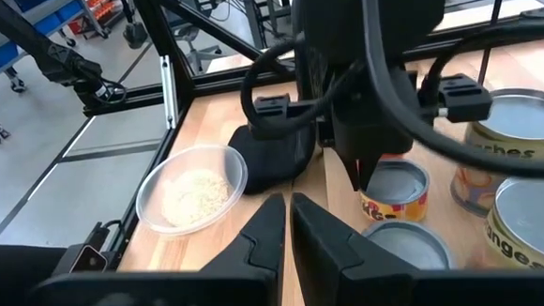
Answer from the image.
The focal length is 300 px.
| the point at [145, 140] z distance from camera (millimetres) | 2256 |
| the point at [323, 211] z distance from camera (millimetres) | 85 |
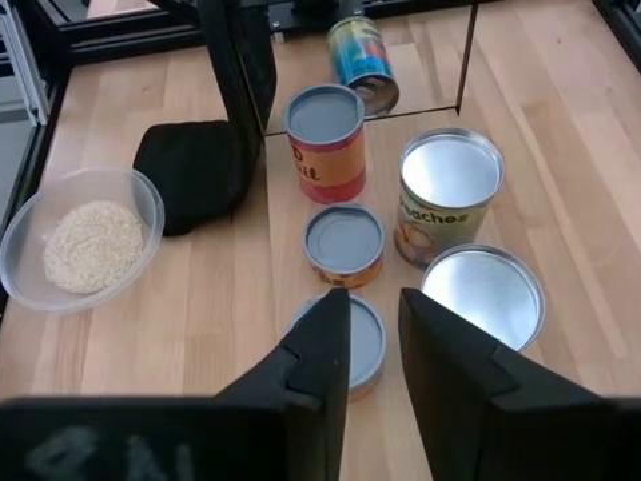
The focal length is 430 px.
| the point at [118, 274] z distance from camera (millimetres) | 430 |
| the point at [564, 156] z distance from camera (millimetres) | 449 |
